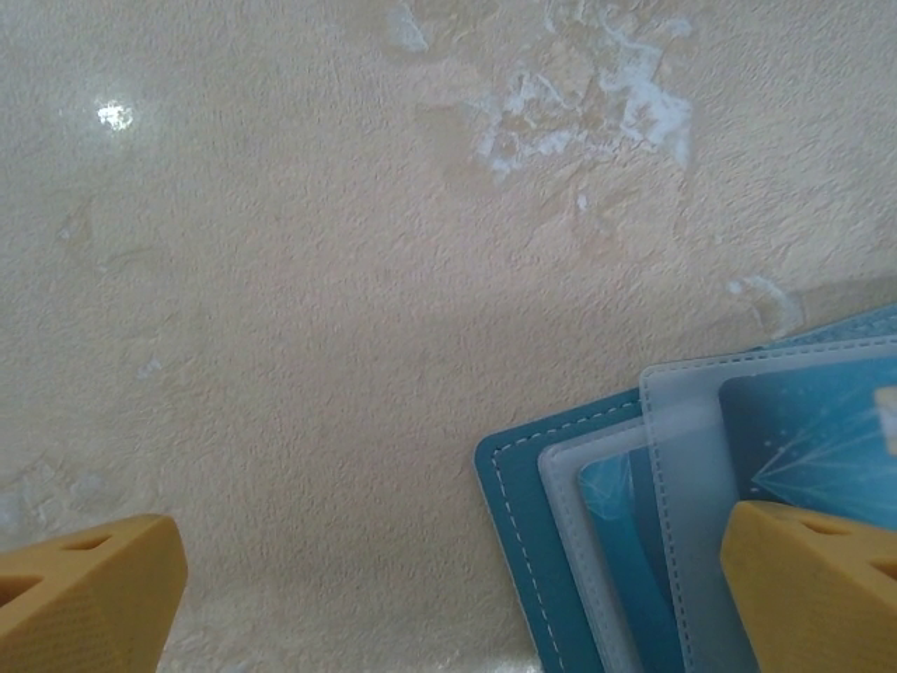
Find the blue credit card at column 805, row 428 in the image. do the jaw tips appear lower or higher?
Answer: lower
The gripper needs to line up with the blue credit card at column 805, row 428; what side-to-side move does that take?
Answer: right 6.2 cm
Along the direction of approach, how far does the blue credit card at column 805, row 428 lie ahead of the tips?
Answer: around 0.8 cm
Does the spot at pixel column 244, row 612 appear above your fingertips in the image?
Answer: no
